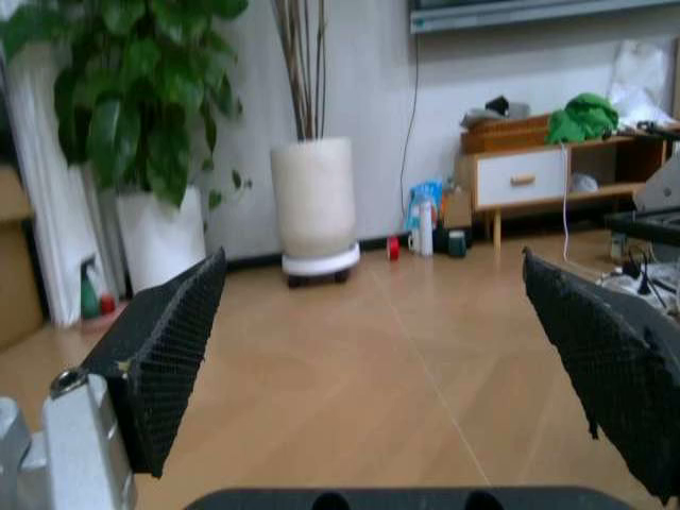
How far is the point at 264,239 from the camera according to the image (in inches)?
83.83

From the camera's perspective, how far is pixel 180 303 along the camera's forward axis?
0.302 feet

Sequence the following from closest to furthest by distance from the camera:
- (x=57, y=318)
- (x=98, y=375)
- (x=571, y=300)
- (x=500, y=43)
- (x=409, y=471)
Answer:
(x=98, y=375) < (x=571, y=300) < (x=409, y=471) < (x=57, y=318) < (x=500, y=43)

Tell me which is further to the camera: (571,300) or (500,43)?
(500,43)

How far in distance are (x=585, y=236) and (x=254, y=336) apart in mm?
1795

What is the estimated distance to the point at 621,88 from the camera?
2.062m

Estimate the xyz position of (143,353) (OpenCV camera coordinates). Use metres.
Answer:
(-0.044, 0.016, 0.077)

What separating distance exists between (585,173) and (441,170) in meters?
0.852

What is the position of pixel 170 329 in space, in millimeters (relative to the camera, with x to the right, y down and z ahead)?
(-42, 13, 86)

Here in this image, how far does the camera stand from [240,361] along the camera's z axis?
1107 mm

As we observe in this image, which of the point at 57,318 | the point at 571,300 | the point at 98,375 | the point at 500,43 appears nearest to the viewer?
the point at 98,375

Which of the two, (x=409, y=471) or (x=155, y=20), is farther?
(x=155, y=20)

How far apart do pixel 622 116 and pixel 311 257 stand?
1957 millimetres

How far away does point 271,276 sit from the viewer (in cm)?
191.9

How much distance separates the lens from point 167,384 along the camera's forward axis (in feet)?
0.278

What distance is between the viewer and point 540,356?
3.072 ft

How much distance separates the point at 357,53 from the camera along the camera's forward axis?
202.1 cm

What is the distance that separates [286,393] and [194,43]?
1312 mm

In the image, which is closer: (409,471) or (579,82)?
(409,471)

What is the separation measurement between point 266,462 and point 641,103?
2582mm

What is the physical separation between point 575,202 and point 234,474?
7.127ft

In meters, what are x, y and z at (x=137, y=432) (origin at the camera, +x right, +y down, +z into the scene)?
(-0.044, 0.029, 0.075)

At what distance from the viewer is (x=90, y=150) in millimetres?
1348
